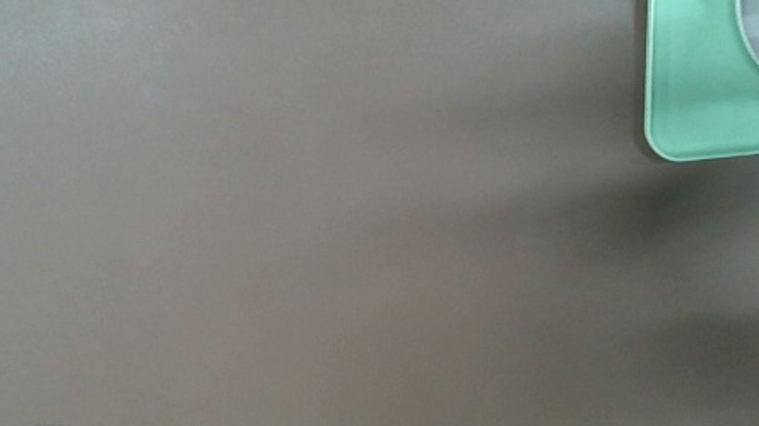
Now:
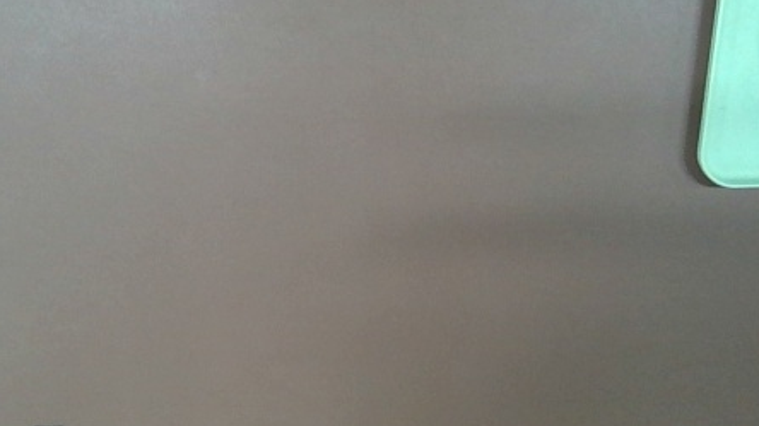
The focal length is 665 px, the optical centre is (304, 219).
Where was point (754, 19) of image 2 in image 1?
out of view
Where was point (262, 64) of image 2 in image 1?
[206, 74]
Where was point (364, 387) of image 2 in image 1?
[338, 390]
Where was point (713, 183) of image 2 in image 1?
[665, 159]
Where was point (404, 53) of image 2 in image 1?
[347, 53]
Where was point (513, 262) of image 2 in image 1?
[474, 253]
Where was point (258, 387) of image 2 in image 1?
[231, 399]
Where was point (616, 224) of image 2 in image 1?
[572, 207]
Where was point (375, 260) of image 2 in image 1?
[337, 262]
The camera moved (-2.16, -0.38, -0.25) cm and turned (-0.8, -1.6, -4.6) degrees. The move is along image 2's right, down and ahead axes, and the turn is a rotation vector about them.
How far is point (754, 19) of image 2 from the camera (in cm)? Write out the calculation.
In image 1: out of view, so can't triangulate
Depth by eye ≈ 55.4 cm
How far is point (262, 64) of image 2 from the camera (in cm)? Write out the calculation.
In image 1: (206, 74)
Lens distortion: small
Corrected for the turn = (206, 74) rotated by (0.8, 1.6, 4.6) degrees = (237, 58)
Disparity in x = 237 − 262 = -25 px
Pixels from centre = 237 − 304 = -67 px
Depth = (focal length × move right − pixels from centre × move ahead) / disparity = (665 × (-2.16) − (-67) × (-0.25)) / (-25) = (-1436.4 − 16.75) / (-25) = -1453.15 / (-25) = 58.1 cm
